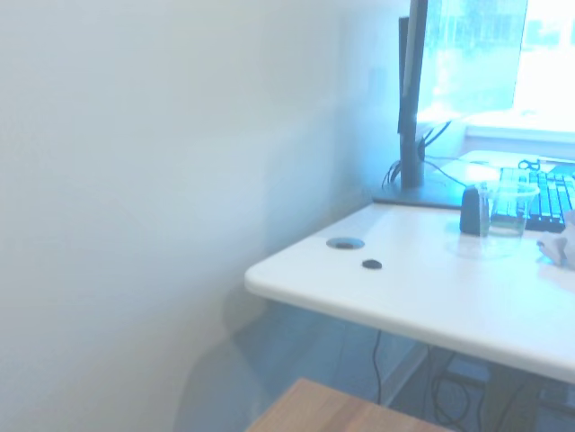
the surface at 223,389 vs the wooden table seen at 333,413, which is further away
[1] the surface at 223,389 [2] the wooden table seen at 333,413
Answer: [1]
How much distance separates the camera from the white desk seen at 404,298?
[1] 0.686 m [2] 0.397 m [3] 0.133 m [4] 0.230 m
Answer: [1]
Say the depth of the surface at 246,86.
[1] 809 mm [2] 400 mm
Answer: [1]
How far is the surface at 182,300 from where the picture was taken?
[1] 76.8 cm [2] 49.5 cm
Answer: [1]
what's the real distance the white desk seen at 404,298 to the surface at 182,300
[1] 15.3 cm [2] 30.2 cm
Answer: [2]
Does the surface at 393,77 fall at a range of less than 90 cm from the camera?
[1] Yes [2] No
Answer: [2]
